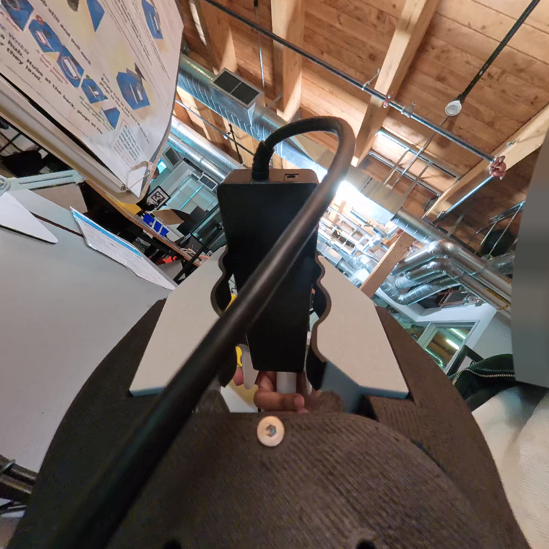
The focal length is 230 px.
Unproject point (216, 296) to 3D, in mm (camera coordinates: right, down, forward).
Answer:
(-24, 9, 96)

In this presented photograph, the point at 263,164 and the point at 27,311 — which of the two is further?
the point at 27,311

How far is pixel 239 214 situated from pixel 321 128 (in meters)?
0.051

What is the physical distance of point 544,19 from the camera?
1.508 m

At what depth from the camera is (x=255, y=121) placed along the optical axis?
3021 millimetres

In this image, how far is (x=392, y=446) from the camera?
0.048 m

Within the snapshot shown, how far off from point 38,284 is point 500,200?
373.0 cm

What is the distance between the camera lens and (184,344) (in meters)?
0.074

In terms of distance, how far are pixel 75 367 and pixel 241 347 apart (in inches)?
5.62

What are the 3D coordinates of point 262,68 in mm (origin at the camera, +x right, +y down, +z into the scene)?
(-166, -2950, 3298)

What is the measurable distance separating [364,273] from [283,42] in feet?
11.880

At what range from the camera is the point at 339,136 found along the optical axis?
0.270 ft

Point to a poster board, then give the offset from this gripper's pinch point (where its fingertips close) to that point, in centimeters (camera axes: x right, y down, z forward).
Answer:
(89, 74), offset (-23.8, -24.3, 14.4)

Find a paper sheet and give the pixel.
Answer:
(119,249)

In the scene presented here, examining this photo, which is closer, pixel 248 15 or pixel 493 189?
pixel 493 189

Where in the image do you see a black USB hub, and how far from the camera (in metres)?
(267,237), 0.119 metres

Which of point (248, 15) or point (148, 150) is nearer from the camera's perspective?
point (148, 150)

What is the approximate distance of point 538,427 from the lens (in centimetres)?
22.1

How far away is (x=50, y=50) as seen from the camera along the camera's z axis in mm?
252

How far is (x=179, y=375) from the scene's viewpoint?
1.93 inches
